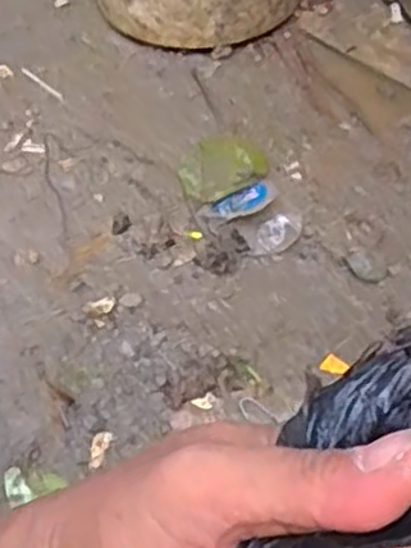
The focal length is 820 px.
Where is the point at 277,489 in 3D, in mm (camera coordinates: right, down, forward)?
(18, 54, 211)

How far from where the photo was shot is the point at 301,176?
0.866 m

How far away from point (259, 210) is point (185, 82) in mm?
221

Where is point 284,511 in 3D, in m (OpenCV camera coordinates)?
(0.019, 0.059, 0.211)

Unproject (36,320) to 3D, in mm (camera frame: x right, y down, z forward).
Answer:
(-159, 43, 768)

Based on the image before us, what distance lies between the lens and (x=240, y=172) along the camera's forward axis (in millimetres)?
860

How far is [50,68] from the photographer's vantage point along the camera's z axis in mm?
980

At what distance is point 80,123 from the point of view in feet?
2.992

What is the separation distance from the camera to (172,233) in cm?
82.2

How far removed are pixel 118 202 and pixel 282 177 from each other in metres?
0.173

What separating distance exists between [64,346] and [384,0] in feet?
1.931

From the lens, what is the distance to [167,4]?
2.976ft

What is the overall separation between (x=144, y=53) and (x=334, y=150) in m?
0.264

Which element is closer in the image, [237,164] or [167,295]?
[167,295]

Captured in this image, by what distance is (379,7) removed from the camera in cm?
99.6

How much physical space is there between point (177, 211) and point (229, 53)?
0.812ft

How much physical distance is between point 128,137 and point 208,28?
16.0cm

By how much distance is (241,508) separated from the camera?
214mm

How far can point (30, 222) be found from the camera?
844 millimetres
